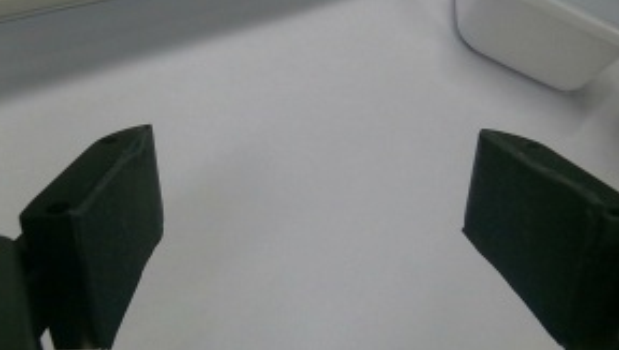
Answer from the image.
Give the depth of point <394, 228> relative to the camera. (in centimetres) 24.9 centimetres.
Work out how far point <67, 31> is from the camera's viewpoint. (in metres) 0.236 metres.
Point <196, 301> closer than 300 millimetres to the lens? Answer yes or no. Yes.
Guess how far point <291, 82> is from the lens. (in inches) 10.9 inches.
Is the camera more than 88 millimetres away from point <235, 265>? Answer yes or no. Yes.
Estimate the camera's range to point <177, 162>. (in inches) 8.6 inches.
